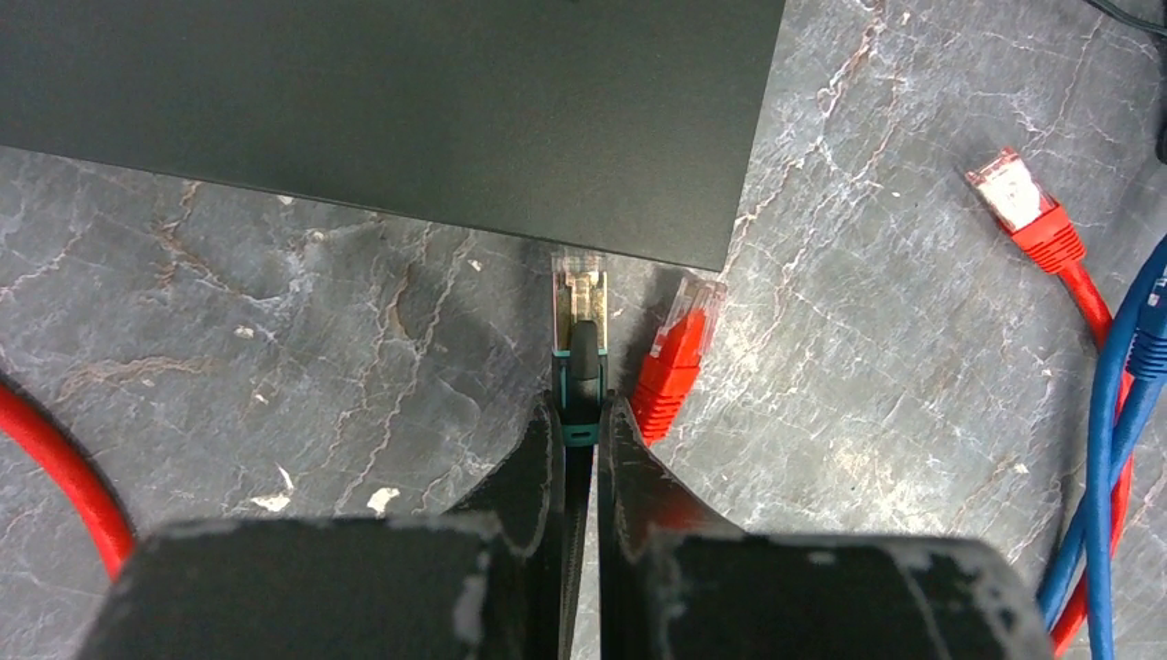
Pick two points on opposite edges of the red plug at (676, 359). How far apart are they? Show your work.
True size ≈ 1.3 cm
Opposite edges: (651, 349), (698, 369)
Apparent size = √((698 - 651)² + (369 - 349)²) = 51 px
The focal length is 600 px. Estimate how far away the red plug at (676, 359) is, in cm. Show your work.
Depth = focal length · true size / apparent size = 600 · 1.3 / 51 = 15.3 cm
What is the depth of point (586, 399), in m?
0.130
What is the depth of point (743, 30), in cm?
11.6
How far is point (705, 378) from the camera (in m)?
0.161
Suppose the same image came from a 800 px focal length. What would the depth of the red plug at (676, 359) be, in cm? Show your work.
Depth = focal length · true size / apparent size = 800 · 1.3 / 51 = 20.4 cm
